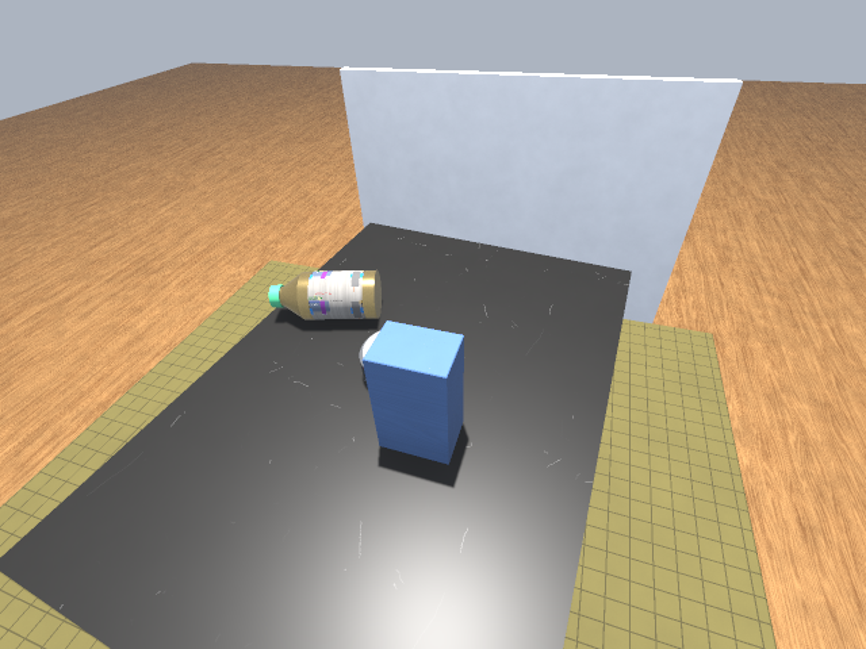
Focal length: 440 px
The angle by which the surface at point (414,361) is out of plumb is 90°.
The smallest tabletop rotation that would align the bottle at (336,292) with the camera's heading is 87°.
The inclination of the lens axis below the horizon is 41°.
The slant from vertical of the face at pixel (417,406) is 0°.
